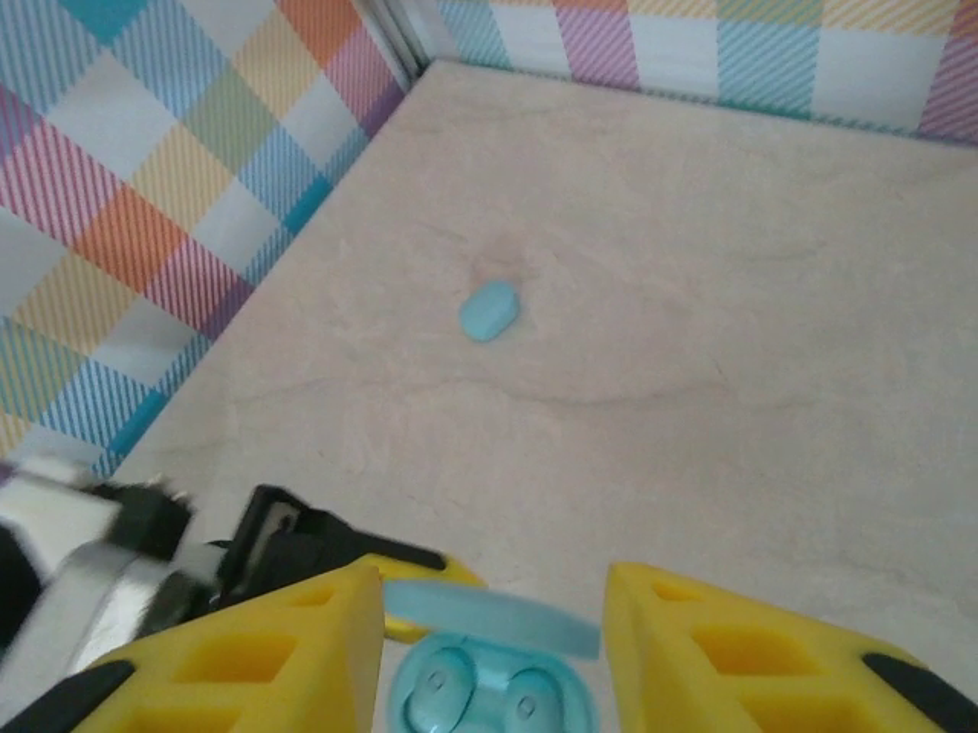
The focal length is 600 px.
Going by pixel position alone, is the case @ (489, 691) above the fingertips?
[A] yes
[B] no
B
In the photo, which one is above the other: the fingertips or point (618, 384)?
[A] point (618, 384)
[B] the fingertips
A
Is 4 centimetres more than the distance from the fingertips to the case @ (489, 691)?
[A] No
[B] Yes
A
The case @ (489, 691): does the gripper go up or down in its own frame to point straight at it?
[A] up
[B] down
B
